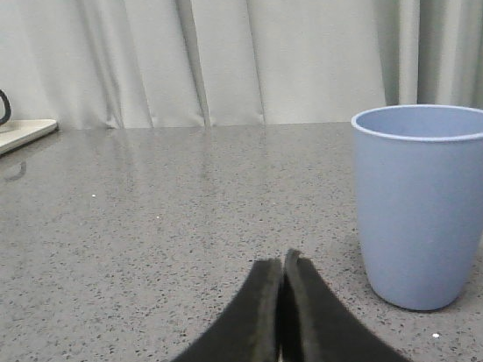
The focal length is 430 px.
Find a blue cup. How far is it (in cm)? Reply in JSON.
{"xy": [427, 207], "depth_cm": 21.1}
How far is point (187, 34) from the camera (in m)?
0.64
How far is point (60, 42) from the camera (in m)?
0.66
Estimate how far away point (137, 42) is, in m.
0.65
